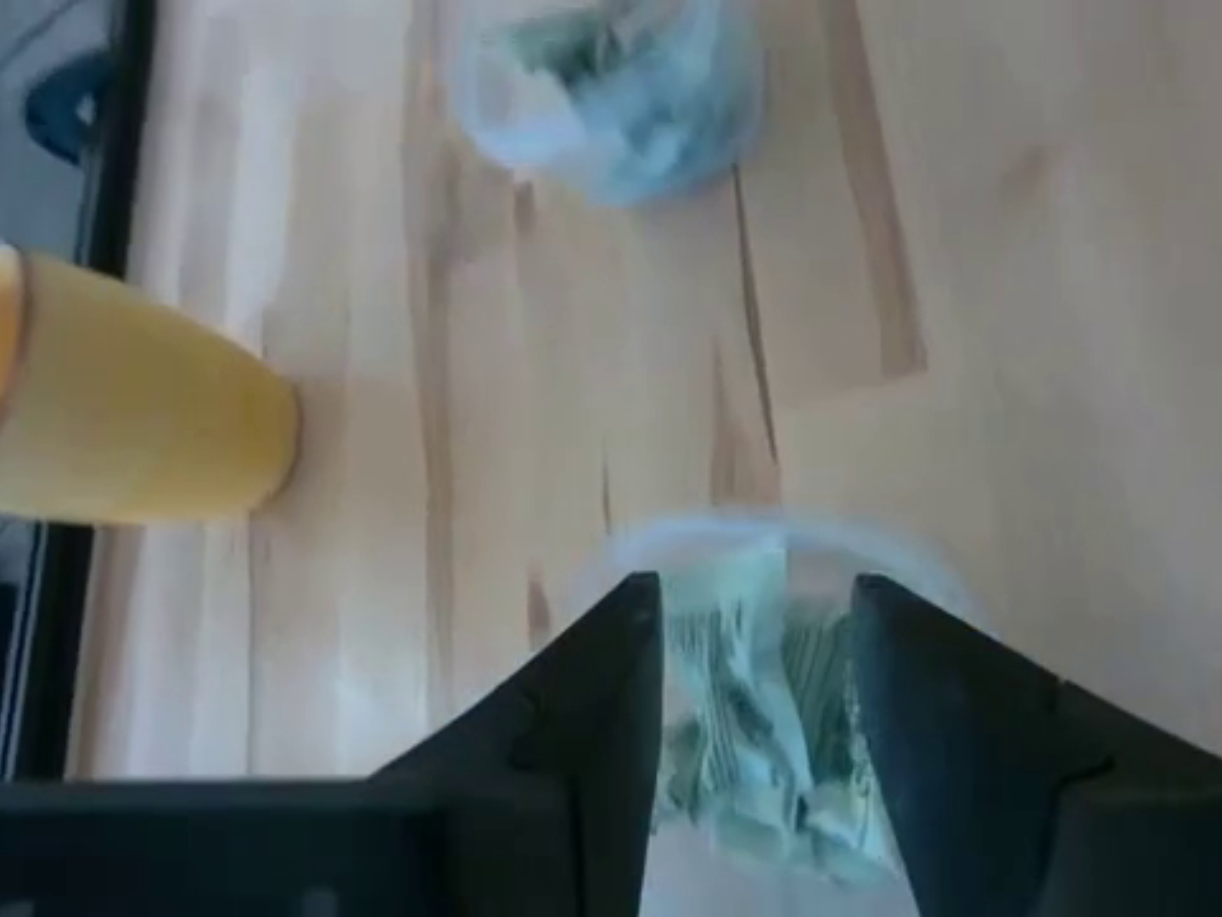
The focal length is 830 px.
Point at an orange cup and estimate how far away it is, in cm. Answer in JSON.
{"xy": [92, 411], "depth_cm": 25.7}
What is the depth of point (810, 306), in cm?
22.7
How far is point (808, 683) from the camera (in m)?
0.16
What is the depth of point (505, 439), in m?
0.27
